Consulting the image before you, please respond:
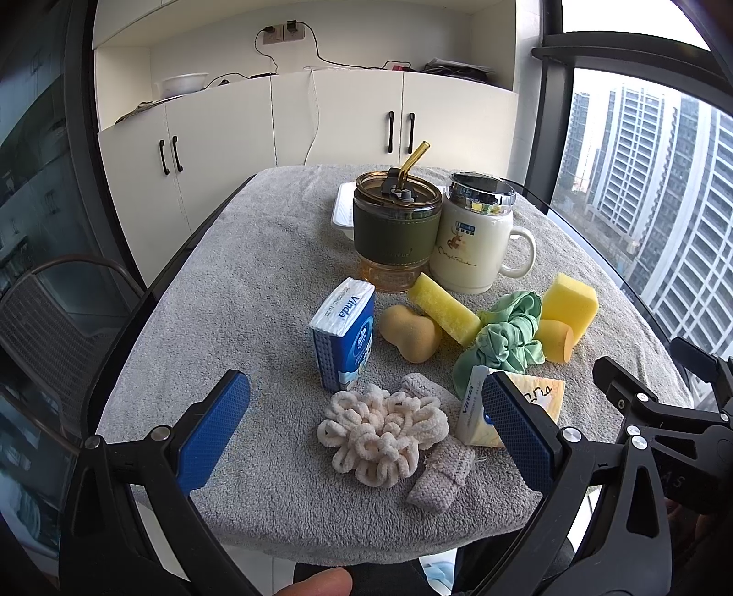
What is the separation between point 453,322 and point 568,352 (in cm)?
13.0

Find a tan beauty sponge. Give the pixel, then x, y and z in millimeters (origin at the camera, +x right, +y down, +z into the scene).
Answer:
(410, 337), at (37, 34, 219)

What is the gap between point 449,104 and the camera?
68.1 centimetres

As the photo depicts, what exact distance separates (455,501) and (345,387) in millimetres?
118

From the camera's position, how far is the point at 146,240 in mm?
906

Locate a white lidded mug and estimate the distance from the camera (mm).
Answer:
(477, 243), 264 mm

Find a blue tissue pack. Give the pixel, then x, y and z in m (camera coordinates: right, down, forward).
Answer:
[344,339], at (-0.012, 0.028, 0.168)

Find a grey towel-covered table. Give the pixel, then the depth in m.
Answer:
(257,284), 0.312 m

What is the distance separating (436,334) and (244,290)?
8.50 inches

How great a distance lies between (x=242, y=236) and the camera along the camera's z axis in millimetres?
406

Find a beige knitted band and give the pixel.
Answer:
(442, 477)

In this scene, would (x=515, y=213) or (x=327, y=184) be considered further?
(x=327, y=184)

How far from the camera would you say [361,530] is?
0.131m

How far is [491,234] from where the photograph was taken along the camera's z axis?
0.257 metres

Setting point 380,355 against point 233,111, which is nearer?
point 380,355

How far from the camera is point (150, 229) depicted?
2.877 ft

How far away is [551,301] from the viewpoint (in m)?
0.232

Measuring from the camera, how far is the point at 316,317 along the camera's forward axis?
17.3 centimetres

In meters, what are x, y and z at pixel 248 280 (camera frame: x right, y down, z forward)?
(-0.140, -0.016, 0.320)

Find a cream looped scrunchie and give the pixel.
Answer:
[383, 433]

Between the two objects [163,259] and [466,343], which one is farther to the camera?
[163,259]

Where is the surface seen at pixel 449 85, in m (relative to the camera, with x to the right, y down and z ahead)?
(0.251, -0.615, 0.642)

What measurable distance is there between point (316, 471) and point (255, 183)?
63.6 cm
